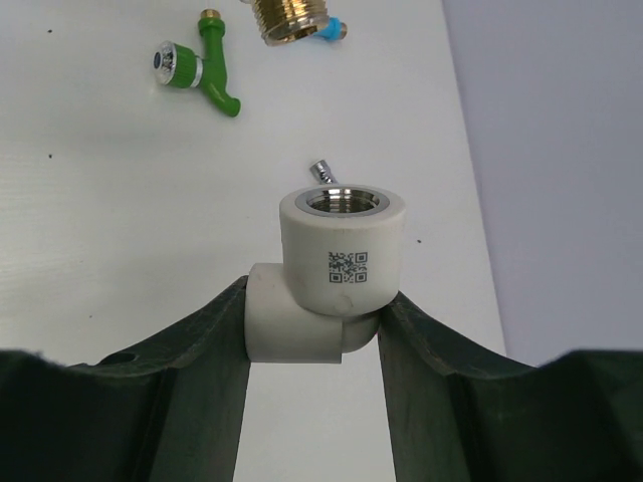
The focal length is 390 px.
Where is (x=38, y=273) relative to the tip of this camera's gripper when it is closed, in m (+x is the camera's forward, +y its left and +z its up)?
(0.151, 0.217, -0.008)

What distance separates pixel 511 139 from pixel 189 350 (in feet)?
2.164

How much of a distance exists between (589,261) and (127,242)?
0.591 metres

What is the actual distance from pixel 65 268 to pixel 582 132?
0.636 metres

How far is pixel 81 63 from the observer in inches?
13.20

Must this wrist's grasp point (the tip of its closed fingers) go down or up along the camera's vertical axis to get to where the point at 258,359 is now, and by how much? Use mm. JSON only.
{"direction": "down", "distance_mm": 19}

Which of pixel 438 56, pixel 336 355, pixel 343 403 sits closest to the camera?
pixel 336 355

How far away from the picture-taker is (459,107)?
2.203ft

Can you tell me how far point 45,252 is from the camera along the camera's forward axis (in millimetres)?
305

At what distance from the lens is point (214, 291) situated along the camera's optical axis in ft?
1.248

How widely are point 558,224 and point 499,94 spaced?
22.6 cm

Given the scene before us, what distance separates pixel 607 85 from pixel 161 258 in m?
0.587

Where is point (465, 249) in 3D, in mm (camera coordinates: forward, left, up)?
(632, -230, -14)

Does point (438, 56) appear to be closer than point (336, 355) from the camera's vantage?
No

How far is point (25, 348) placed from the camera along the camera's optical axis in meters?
0.290

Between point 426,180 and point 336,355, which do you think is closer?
point 336,355

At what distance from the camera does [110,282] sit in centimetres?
32.8

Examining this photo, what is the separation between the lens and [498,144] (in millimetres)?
641

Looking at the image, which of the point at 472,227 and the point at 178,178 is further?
the point at 472,227

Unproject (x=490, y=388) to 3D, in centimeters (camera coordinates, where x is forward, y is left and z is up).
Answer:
(4.6, -2.0, -1.7)

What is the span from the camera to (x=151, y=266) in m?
0.349

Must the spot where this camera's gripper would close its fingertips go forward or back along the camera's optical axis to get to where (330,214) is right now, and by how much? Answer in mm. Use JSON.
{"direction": "back", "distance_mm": 40}

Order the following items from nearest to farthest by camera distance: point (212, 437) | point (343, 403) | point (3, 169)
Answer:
1. point (212, 437)
2. point (3, 169)
3. point (343, 403)

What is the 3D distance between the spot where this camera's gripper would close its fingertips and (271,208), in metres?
0.290

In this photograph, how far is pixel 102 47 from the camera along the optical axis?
0.346 metres

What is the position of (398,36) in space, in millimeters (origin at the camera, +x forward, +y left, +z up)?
(597, -115, 312)

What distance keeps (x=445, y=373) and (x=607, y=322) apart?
2.037ft
